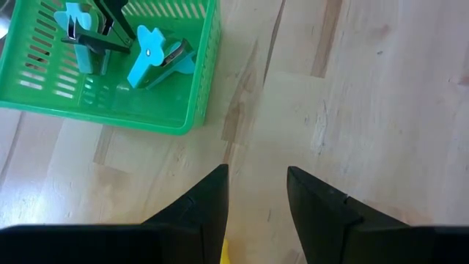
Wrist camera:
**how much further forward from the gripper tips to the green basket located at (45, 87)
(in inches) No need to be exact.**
4 inches

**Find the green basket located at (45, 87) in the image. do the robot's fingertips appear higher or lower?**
Lower

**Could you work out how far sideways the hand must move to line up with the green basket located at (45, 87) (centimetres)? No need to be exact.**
Left by 17 centimetres

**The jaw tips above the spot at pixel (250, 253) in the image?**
Yes

